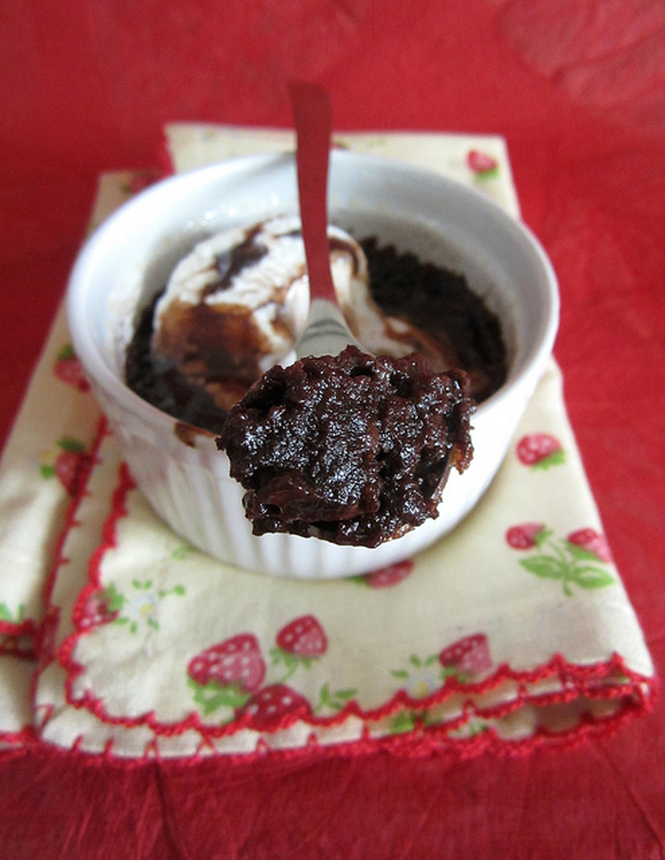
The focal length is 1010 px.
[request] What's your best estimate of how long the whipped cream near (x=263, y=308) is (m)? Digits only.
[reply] 0.052
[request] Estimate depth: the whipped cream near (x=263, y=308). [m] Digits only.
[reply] 0.193
